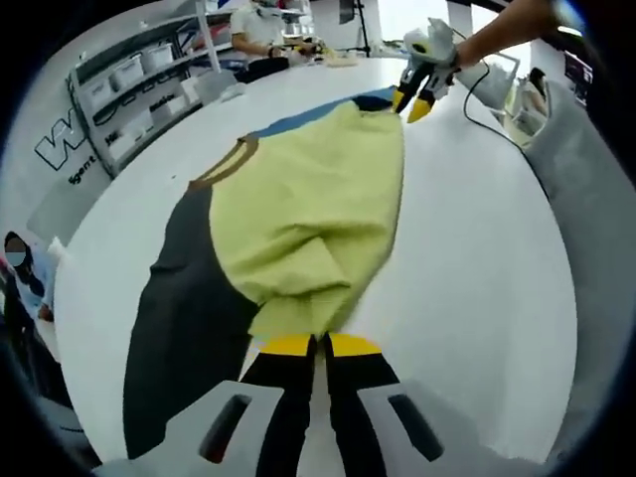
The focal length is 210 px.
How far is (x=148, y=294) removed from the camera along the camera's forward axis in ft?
0.501

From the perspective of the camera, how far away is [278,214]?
0.188 metres

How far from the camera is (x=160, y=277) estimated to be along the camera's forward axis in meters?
0.164

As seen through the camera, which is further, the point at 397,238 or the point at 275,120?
the point at 275,120

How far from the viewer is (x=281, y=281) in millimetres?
134

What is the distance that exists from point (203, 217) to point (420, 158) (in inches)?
10.21

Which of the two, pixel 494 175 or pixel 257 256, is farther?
pixel 494 175

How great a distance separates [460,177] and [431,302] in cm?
15.5

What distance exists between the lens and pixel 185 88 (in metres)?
1.427

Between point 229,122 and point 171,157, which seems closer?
point 171,157

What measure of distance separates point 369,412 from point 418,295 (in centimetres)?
9.8

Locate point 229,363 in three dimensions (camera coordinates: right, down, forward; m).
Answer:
(-0.062, 0.084, 0.114)

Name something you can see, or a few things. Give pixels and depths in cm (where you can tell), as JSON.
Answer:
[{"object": "seated person", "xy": [260, 28]}, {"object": "yellow-green garment", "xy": [308, 209], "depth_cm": 18.8}, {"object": "dark blue template mat", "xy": [184, 318], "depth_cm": 13.2}, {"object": "white table", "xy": [477, 268], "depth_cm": 12.9}, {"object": "cable", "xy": [482, 122]}, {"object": "grey panel", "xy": [586, 169]}]

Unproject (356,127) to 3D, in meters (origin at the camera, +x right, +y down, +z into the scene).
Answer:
(0.051, -0.164, 0.282)

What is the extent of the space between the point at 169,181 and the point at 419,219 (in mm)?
393

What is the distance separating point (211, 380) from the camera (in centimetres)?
10.5

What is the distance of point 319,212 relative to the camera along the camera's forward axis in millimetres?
182

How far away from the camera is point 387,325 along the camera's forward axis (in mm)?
119
